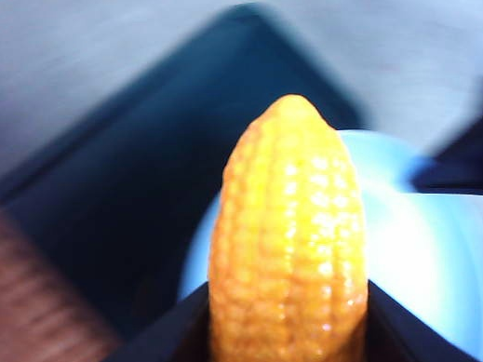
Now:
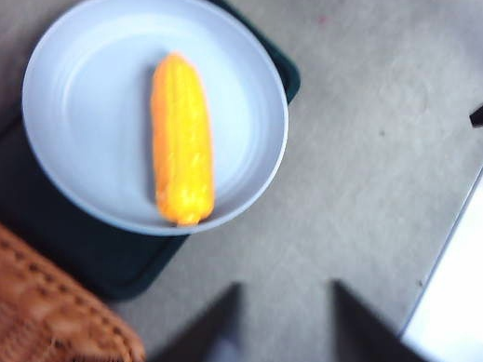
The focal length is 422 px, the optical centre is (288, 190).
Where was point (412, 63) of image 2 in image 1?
hidden
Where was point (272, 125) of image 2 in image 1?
hidden
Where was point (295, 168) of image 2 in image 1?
hidden
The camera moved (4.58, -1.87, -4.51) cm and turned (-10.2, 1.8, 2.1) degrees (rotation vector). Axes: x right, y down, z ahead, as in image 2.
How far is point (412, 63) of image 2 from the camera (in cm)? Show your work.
Match in image 1: hidden, so can't triangulate
Depth by eye ≈ 48.3 cm
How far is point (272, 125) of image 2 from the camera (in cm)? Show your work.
Match in image 1: hidden, so can't triangulate
Depth by eye ≈ 38.8 cm
